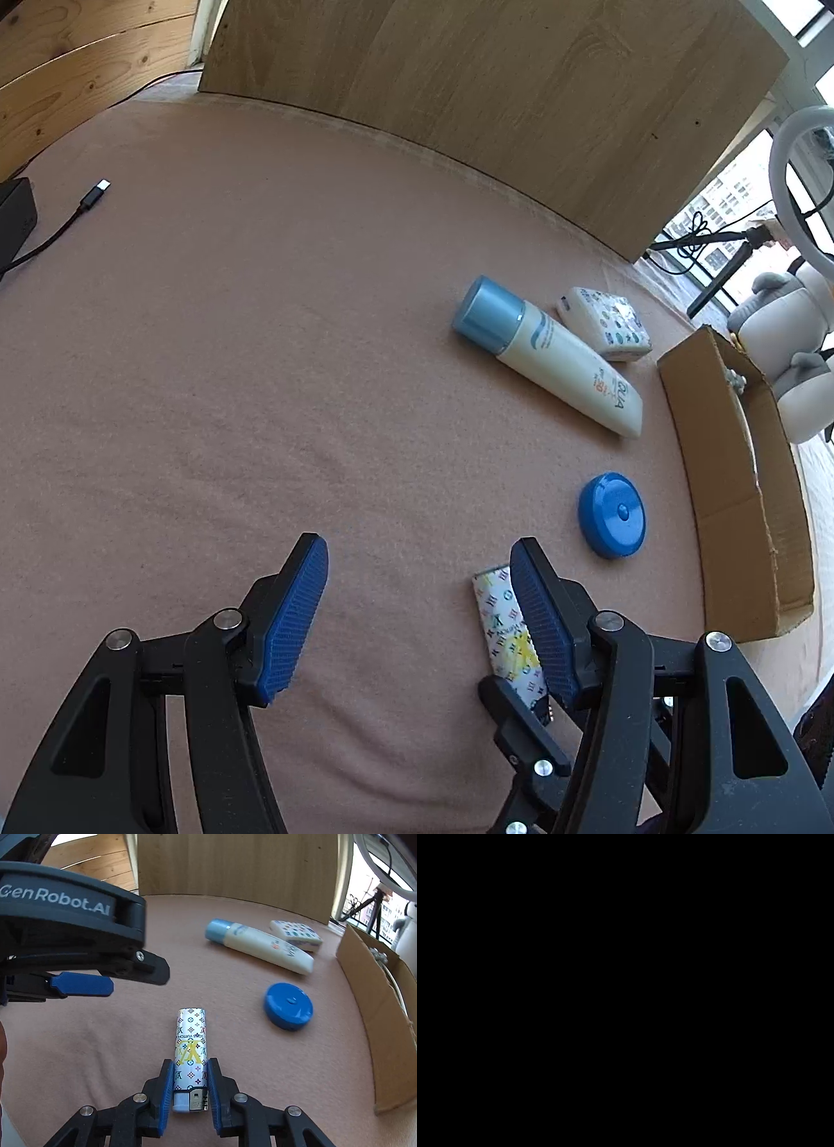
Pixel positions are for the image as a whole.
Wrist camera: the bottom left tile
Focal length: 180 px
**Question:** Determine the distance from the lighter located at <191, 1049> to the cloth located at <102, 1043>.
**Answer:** ~80 mm

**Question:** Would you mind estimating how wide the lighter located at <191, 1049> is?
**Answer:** ~22 mm

